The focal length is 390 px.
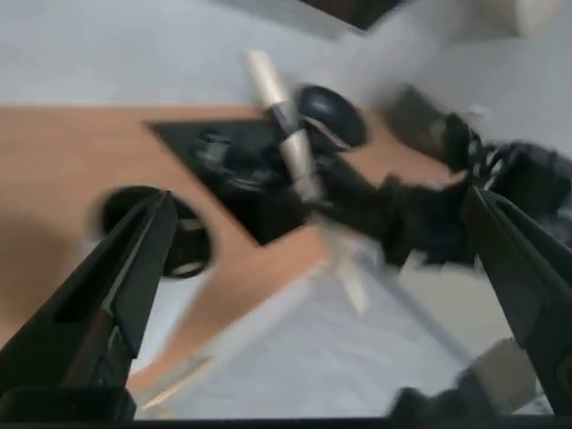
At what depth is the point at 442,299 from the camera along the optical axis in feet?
6.629

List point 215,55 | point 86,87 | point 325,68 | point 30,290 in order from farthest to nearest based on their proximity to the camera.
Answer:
point 325,68
point 215,55
point 86,87
point 30,290

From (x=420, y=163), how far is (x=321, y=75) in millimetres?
687

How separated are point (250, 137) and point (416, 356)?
5.335 feet

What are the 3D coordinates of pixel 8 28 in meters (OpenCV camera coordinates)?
(-0.467, -0.314, 0.651)

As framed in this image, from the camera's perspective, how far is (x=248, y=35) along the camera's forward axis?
1055 mm

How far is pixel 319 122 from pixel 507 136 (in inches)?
47.04

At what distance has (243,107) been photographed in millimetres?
1269

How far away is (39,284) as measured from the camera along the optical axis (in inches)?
19.72

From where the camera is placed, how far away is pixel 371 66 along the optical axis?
5.402 ft

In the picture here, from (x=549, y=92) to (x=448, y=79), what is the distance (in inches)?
18.27

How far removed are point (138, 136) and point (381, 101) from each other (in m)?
1.463

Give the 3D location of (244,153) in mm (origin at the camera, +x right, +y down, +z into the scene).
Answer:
(-111, -168, 1052)

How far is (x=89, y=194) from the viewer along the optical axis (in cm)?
65.1

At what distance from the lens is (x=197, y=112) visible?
3.558 feet

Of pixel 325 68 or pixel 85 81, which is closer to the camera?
pixel 85 81

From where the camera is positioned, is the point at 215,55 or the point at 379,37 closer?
the point at 215,55

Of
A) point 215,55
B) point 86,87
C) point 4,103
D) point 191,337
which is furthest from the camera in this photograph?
point 215,55

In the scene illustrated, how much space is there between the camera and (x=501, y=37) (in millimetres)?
1820

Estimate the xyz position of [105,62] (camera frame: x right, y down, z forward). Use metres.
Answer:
(-0.389, -0.328, 0.833)

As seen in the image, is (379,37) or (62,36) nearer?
(62,36)

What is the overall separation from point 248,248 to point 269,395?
3.050 ft

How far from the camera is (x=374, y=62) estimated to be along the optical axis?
5.377 ft
